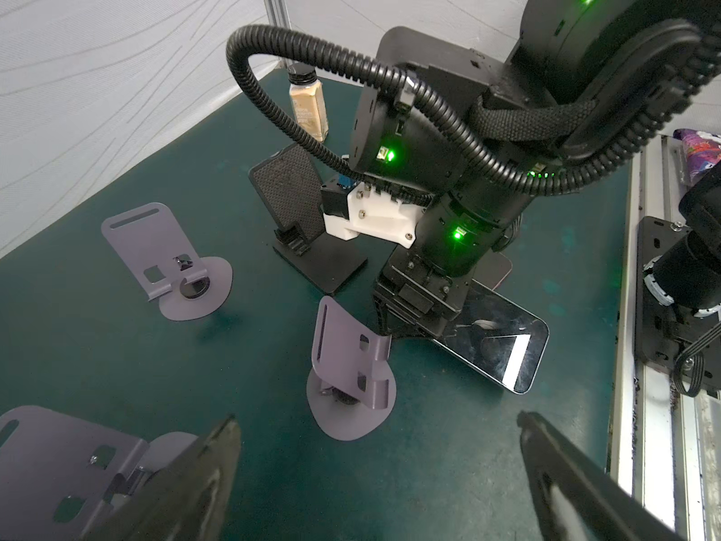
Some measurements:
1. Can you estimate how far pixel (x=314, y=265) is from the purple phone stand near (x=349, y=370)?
Around 16.9 cm
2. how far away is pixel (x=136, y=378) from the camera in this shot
Around 32.6 cm
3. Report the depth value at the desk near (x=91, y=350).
Around 34.7 cm
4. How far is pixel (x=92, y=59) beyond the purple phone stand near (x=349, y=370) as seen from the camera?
Around 21.3 cm
